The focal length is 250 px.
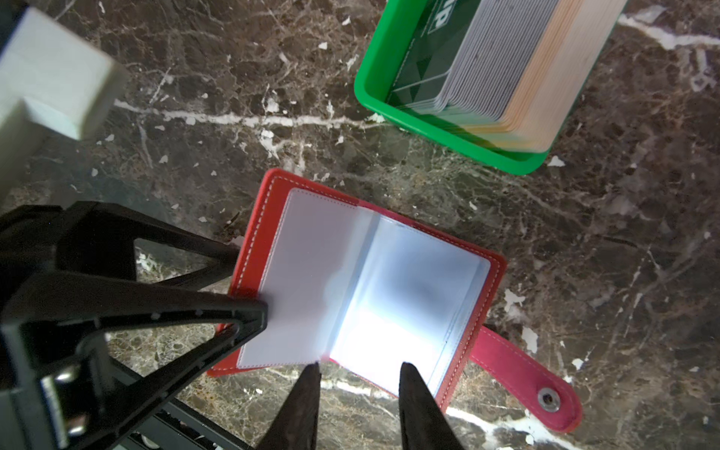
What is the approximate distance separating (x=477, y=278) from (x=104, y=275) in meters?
0.21

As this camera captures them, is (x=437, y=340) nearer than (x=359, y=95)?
No

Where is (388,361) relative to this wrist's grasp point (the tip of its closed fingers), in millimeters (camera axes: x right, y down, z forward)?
(20, 25, 65)

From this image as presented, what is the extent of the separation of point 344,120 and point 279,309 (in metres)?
0.12

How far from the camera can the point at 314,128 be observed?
0.568ft

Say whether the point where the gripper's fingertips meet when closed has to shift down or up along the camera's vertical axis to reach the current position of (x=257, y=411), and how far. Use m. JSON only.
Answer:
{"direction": "down", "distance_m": 0.075}

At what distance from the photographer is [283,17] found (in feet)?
0.57

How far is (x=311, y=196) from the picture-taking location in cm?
12.4

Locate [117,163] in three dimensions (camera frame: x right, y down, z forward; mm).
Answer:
(-195, -54, 205)

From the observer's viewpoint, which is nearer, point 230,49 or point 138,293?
point 138,293

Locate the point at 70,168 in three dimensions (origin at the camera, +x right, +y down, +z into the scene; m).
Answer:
(-0.243, -0.052, 0.213)

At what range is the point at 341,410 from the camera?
0.18m

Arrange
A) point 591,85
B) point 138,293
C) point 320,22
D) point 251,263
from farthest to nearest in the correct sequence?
point 320,22 > point 591,85 > point 251,263 > point 138,293

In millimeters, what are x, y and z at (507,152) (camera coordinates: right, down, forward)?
(73, -37, 122)

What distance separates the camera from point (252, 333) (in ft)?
0.41

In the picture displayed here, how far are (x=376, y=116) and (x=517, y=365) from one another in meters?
0.16

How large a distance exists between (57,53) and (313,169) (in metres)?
0.12

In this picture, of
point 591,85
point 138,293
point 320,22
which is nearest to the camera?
point 138,293

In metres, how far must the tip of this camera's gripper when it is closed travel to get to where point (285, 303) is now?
0.06

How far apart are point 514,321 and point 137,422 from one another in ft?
0.62

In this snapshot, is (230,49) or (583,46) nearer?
(583,46)

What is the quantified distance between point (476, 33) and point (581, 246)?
124 millimetres

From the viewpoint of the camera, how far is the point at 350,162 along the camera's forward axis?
0.17m

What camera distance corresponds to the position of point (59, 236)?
0.10 meters

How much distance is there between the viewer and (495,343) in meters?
0.15

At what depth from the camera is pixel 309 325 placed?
0.489 feet

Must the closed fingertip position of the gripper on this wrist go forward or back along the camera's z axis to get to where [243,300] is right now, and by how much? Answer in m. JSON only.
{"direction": "forward", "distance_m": 0.023}
